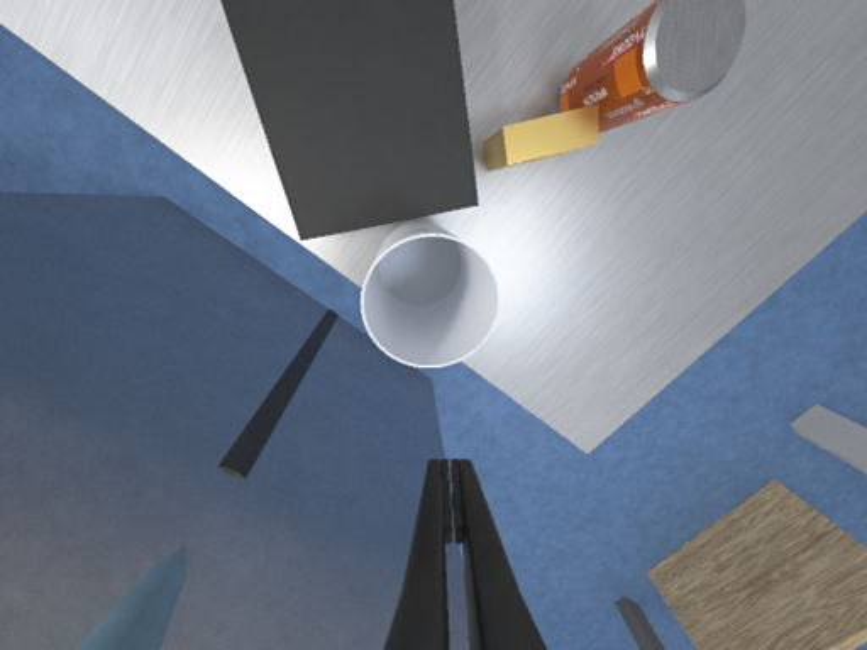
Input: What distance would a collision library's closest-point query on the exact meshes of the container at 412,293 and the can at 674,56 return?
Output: 153 mm
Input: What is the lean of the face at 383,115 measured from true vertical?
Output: 90°
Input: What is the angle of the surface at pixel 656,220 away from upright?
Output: 90°
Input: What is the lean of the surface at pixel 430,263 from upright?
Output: 90°
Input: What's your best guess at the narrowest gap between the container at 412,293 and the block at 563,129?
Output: 70 mm
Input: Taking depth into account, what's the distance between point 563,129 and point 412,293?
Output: 205 mm
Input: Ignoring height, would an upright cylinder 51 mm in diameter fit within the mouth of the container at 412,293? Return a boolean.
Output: true
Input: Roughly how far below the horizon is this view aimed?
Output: 69°
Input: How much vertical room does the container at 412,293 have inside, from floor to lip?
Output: 146 mm
